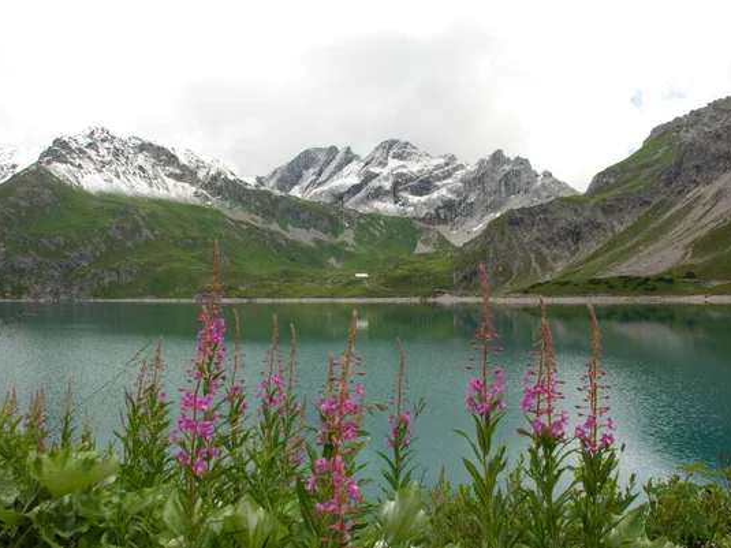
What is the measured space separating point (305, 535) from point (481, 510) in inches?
108

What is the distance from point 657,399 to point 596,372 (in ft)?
193

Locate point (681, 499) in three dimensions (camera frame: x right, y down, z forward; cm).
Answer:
(545, 390, 811)

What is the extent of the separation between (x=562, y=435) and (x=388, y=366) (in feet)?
240

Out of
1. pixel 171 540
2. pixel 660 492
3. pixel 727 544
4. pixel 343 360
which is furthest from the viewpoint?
pixel 660 492

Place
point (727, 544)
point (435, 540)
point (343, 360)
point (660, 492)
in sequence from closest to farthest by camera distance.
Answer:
point (343, 360) → point (435, 540) → point (727, 544) → point (660, 492)

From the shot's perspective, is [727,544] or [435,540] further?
[727,544]

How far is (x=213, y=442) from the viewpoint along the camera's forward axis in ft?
18.6

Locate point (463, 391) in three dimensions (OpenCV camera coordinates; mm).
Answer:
(12324, 14759, 59723)

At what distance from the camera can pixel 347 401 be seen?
12.4 ft

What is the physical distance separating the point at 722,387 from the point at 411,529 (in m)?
71.7

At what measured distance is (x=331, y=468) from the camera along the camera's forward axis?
3544 mm

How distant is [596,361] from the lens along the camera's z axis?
6.39 m

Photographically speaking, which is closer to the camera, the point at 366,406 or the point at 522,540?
the point at 366,406

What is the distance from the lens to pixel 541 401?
6.41m

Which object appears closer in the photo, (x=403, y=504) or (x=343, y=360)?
(x=343, y=360)

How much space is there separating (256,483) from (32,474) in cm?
346

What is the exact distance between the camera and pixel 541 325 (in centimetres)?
615

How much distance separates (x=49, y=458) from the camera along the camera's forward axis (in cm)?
526

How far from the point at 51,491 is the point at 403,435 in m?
5.36

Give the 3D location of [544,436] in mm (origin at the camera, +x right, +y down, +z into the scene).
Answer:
(2347, 2138, 6224)

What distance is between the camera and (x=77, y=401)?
52.7 meters

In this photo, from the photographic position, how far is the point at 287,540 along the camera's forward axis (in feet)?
16.0
